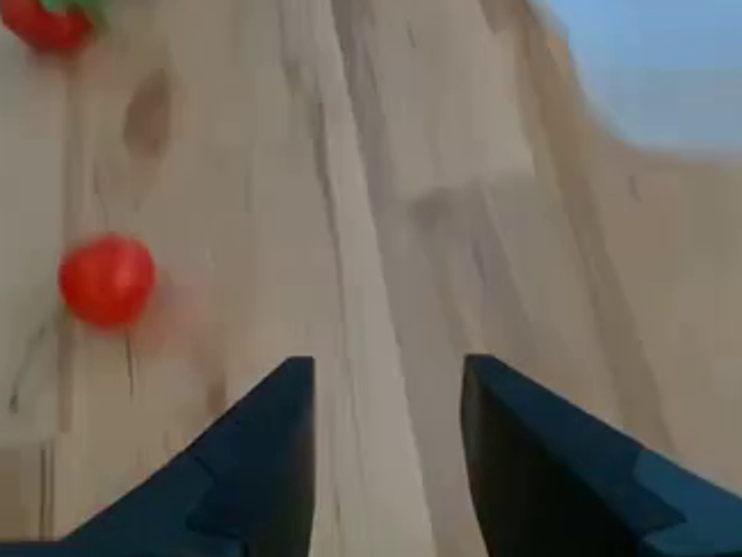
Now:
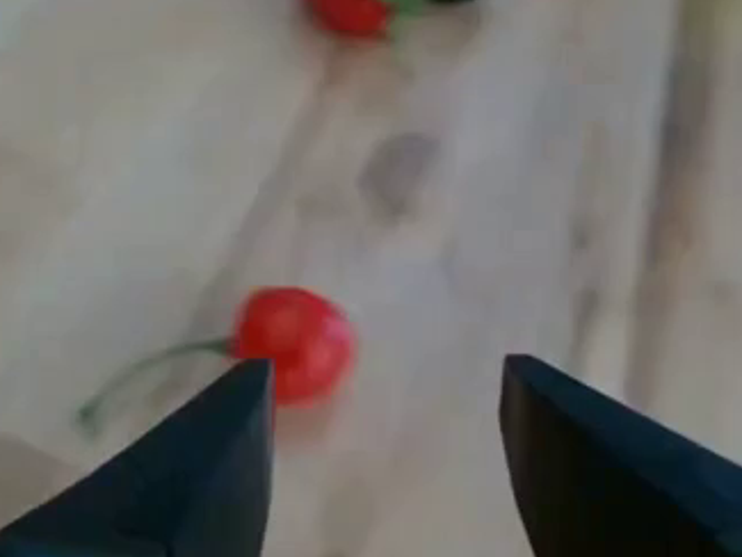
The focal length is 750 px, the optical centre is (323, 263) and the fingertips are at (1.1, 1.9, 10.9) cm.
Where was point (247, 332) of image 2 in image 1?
[73, 289]
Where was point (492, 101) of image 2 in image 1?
[191, 19]
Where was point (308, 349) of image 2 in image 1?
[114, 278]
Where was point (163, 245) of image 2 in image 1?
[14, 271]
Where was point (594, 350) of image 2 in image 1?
[332, 151]
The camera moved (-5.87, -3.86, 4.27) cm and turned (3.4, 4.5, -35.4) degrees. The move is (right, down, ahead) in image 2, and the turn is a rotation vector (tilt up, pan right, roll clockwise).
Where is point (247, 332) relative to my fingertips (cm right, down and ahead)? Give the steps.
Match in image 1: (73, 289)
Lens distortion: small
Corrected for the turn = (73, 289) rotated by (-3.4, -4.5, 35.4) degrees = (29, 160)
Parallax in x = 29 - 247 = -218 px
Pixels from centre = 29 - 323 = -294 px
Depth = (focal length * move right - pixels from centre * move ahead) / parallax = (750 * (-5.87) - (-294) * 4.27) / (-218) = (-4402.5 - (-1255.38)) / (-218) = -3147.12 / (-218) = 14.4 cm
Right of the camera = (x - centre x) * depth / focal length = (247 - 323) * 14.4 / 750 = -1.5 cm
Down from the camera = (y - centre y) * depth / focal length = (332 - 263) * 14.4 / 750 = 1.3 cm
Offset = (right, down, depth) - fingertips = (-1.5, 1.3, 14.4) - (1.1, 1.9, 10.9) = (-2.6, -0.6, 3.5) cm
Would the fingertips close on that exact spot? no
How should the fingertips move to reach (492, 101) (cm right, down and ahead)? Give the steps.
Match in image 1: (191, 19)
Lens distortion: small
Corrected for the turn = (191, 19) rotated by (-3.4, -4.5, 35.4) degrees = (288, 15)
Parallax in x = 288 - 492 = -204 px
Pixels from centre = 288 - 323 = -35 px
Depth = (focal length * move right - pixels from centre * move ahead) / parallax = (750 * (-5.87) - (-35) * 4.27) / (-204) = (-4402.5 - (-149.45)) / (-204) = -4253.05 / (-204) = 20.8 cm
Right of the camera = (x - centre x) * depth / focal length = (492 - 323) * 20.8 / 750 = 4.7 cm
Down from the camera = (y - centre y) * depth / focal length = (101 - 263) * 20.8 / 750 = -4.5 cm
Offset = (right, down, depth) - fingertips = (4.7, -4.5, 20.8) - (1.1, 1.9, 10.9) = (3.6, -6.4, 9.9) cm
Would the fingertips close on that exact spot? no
